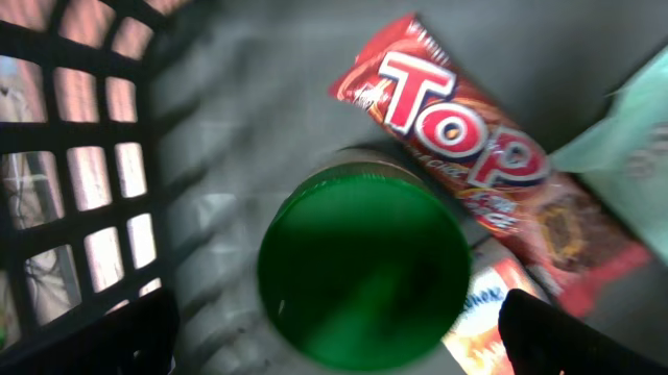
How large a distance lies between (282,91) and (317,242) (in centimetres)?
10.2

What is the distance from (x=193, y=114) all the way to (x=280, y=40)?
2.28 inches

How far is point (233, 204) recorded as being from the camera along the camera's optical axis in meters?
0.184

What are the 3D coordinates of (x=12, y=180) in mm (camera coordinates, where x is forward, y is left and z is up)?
(106, 103, 2)

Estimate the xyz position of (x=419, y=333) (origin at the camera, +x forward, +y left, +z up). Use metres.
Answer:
(0.100, -0.024, -0.043)

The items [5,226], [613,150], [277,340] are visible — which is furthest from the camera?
[277,340]

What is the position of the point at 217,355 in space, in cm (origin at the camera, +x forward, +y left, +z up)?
(20.0, 7.1, -10.0)

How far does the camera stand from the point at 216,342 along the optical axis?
19.9cm

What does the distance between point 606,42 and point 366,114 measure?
119mm

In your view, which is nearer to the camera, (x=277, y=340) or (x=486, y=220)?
(x=486, y=220)

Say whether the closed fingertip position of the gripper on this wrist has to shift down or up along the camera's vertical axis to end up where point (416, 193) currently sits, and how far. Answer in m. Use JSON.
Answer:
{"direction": "up", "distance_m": 0.032}

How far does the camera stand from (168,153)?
175 millimetres

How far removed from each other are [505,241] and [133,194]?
0.184 m

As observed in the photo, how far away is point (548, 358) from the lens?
0.250 ft

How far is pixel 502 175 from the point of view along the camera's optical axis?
0.521 feet

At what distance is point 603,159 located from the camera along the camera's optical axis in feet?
0.507

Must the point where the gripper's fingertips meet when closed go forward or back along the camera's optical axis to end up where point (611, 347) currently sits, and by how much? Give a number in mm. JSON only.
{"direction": "back", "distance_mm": 33}

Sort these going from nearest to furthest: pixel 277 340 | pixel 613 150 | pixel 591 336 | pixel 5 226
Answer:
1. pixel 591 336
2. pixel 5 226
3. pixel 613 150
4. pixel 277 340

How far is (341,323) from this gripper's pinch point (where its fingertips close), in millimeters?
9

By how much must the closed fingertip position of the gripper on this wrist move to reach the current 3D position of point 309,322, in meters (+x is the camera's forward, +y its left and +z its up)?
(0.006, 0.007, -0.007)

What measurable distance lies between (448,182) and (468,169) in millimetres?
11

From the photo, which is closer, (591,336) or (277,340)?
(591,336)

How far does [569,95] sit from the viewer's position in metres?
0.165

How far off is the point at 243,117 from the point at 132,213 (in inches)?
2.75

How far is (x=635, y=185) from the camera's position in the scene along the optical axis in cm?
15.3

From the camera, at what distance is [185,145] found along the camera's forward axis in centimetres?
17.6

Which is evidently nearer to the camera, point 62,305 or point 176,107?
point 62,305
